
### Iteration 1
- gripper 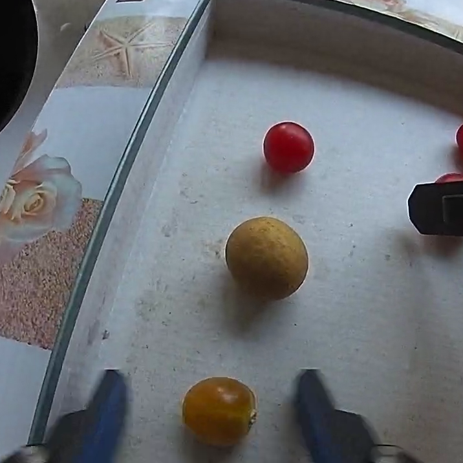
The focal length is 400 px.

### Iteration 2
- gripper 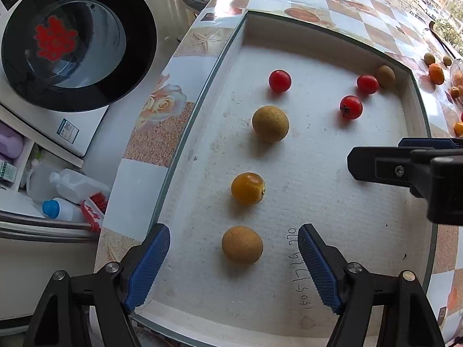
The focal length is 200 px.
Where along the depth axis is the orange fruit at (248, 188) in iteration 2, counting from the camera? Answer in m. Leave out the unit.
0.125
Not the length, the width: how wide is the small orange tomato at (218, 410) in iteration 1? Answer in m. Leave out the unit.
0.022
